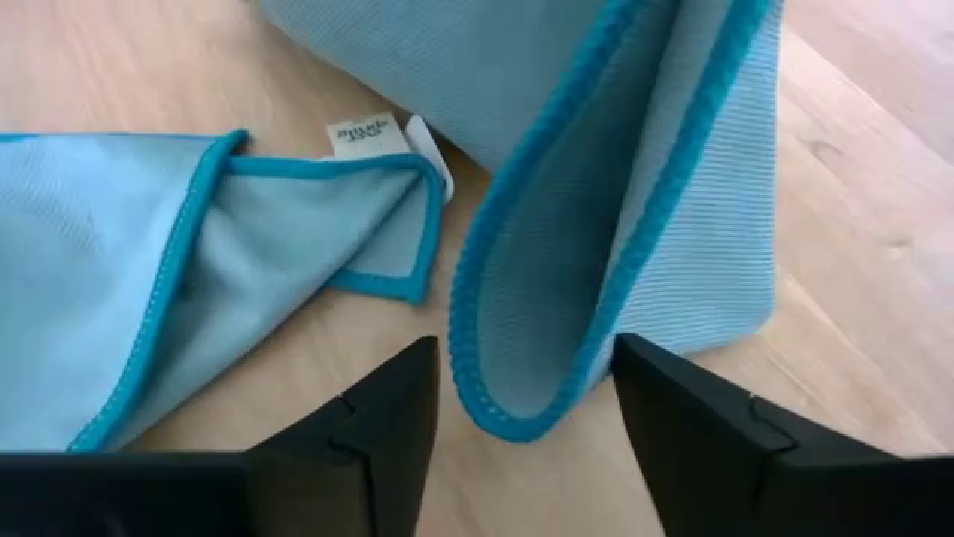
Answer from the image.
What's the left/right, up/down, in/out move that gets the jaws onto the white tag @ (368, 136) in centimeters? The white tag @ (368, 136) is 5.0 centimetres left, 4.1 centimetres up and 8.1 centimetres forward.
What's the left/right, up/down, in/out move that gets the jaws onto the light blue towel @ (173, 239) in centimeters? The light blue towel @ (173, 239) is 9.5 centimetres left, 1.8 centimetres up and 3.1 centimetres forward.
